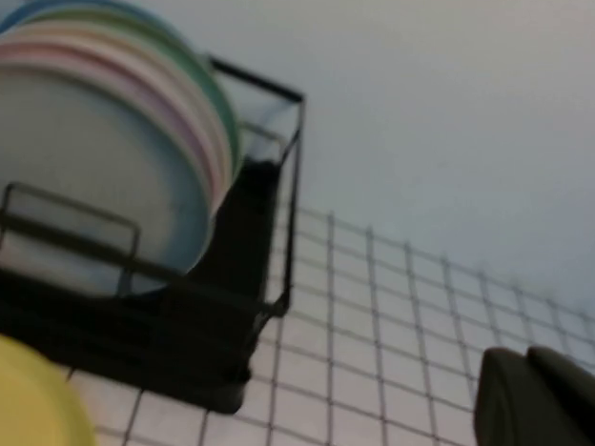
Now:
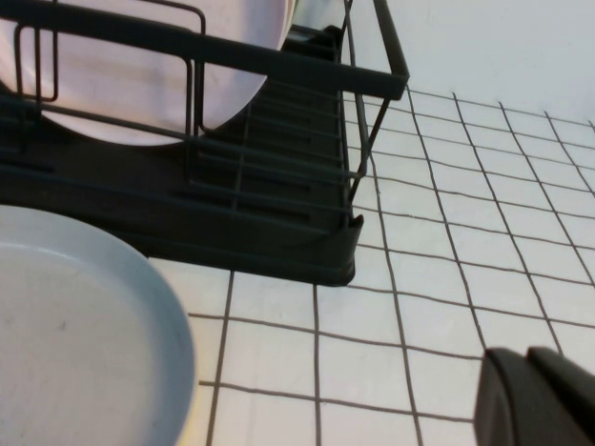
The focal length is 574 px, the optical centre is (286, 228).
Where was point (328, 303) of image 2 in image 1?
[214, 429]
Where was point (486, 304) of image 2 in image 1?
[342, 445]
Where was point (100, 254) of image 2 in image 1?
[34, 371]
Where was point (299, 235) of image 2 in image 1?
[201, 372]
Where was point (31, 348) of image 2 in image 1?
out of view
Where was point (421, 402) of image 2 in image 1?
out of view
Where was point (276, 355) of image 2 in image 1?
out of view
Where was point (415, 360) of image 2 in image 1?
out of view
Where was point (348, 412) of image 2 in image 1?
out of view
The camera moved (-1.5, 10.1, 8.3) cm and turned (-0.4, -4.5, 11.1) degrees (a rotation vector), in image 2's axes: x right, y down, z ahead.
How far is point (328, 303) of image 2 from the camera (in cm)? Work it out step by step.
Match in image 1: (214, 429)
Lens distortion: small
Without the rotation = (214, 429) rotated by (0.4, 4.5, -11.1) degrees = (299, 429)
Disparity in y = 429 - 303 = 126 px
Pixels from centre = 429 - 228 = 201 px
Depth = (focal length × move down - pixels from centre × move ahead) / disparity = (574 × 10.1 - 201 × 8.3) / 126 = (5797.4 - 1668.3) / 126 = 4129.1 / 126 = 32.8 cm
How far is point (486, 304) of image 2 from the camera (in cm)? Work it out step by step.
Match in image 1: (342, 445)
Lens distortion: small
Without the rotation = (342, 445) rotated by (0.4, 4.5, -11.1) degrees = (429, 424)
Disparity in y = 424 - 304 = 120 px
Pixels from centre = 424 - 228 = 196 px
Depth = (focal length × move down - pixels from centre × move ahead) / disparity = (574 × 10.1 - 196 × 8.3) / 120 = (5797.4 - 1626.8) / 120 = 4170.6 / 120 = 34.8 cm
